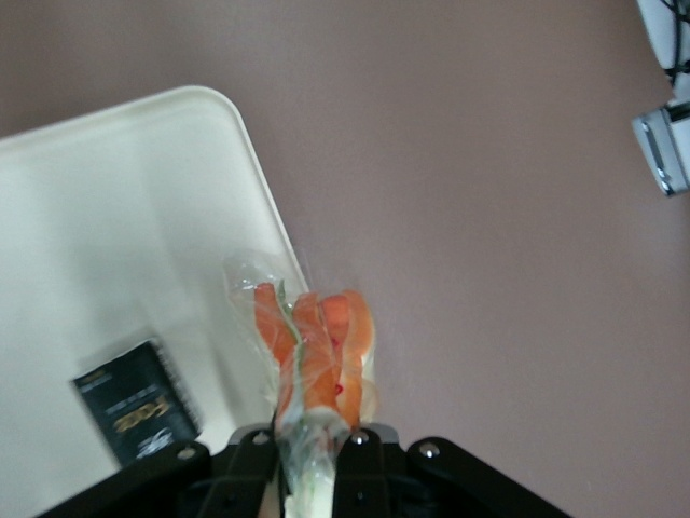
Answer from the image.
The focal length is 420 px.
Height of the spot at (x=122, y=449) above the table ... 1.1 inches
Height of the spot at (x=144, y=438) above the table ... 1.1 inches
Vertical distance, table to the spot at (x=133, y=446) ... 1.1 inches
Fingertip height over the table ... 6.4 inches
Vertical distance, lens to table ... 12.6 inches
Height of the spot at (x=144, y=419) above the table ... 1.1 inches
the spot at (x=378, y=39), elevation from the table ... 0.0 inches
